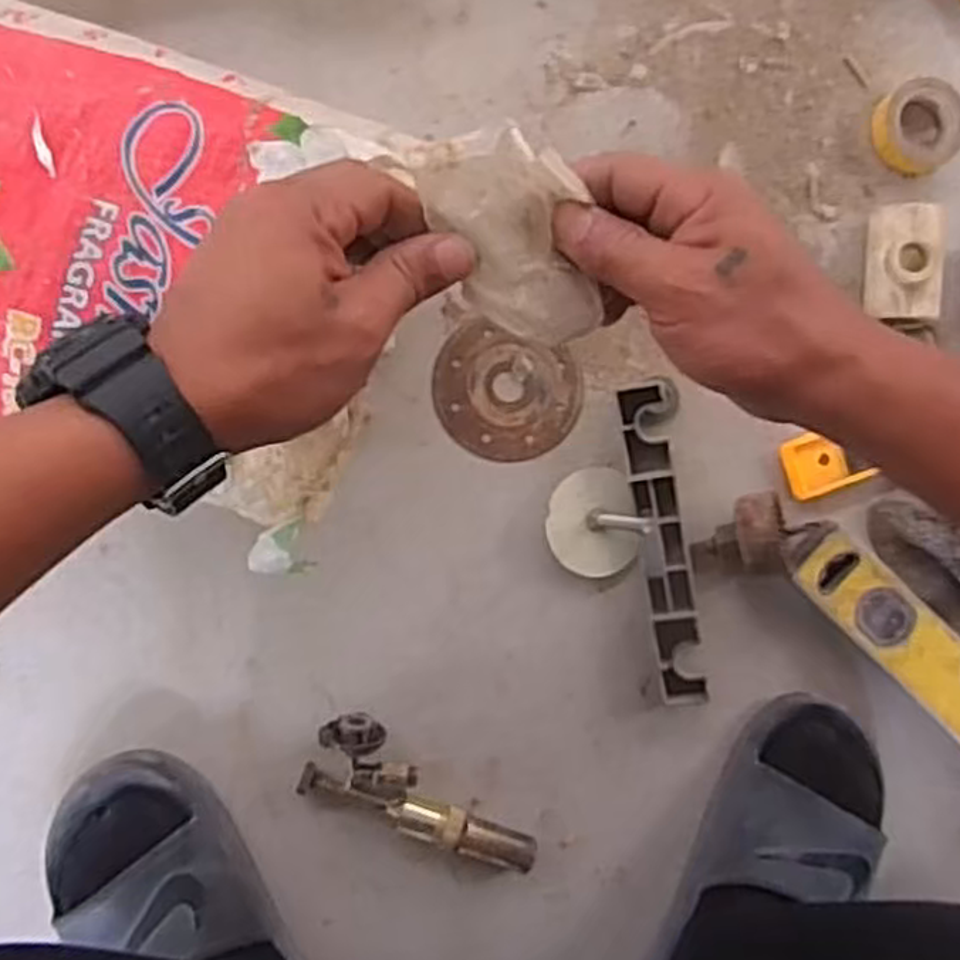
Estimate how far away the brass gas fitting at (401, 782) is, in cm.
60.2
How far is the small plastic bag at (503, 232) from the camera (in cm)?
37.4
